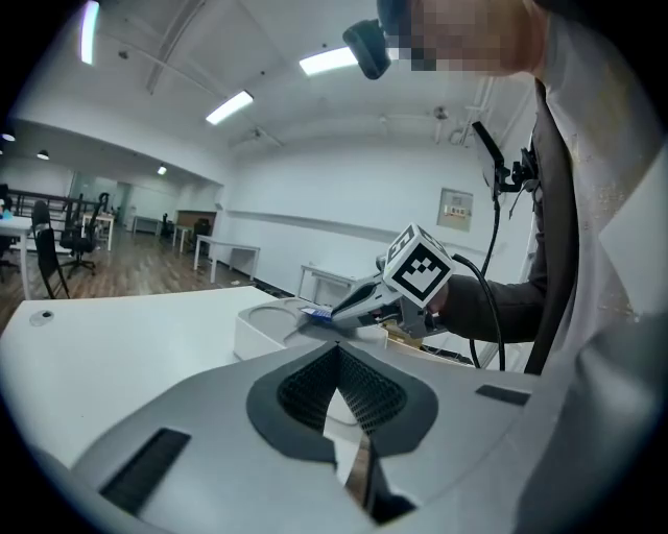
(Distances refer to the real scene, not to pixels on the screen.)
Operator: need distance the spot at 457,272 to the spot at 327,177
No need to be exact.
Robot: They're about 2.4 m apart.
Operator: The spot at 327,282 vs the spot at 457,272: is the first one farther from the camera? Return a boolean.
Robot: true
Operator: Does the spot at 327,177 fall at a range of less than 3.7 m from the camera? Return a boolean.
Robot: true
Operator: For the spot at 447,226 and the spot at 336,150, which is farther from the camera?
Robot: The spot at 336,150 is more distant.
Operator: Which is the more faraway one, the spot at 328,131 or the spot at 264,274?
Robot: Looks like the spot at 264,274.
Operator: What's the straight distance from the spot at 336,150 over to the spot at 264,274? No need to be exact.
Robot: It's about 2.7 m.
